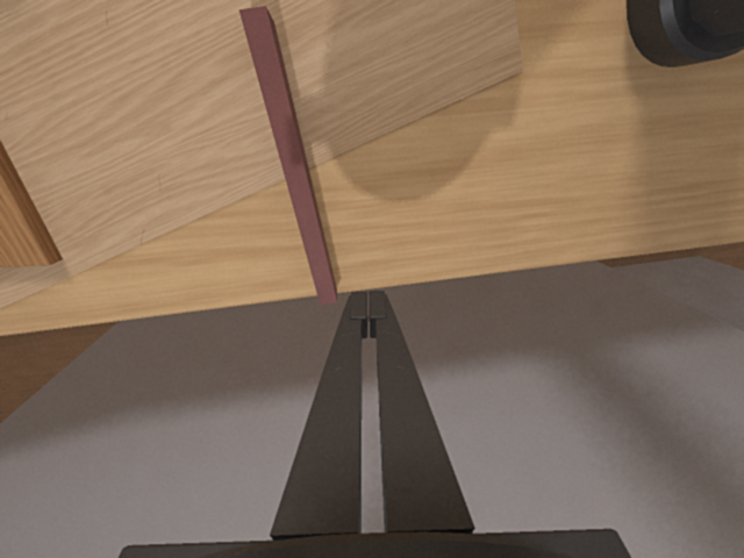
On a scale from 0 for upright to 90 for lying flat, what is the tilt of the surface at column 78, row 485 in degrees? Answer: about 0 degrees
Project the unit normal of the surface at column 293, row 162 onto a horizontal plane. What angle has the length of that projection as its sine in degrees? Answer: about 0 degrees
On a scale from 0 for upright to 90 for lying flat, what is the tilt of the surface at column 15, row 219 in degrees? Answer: about 89 degrees
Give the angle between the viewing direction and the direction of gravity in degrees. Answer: about 28 degrees
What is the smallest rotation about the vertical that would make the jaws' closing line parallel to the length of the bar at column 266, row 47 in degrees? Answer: about 82 degrees
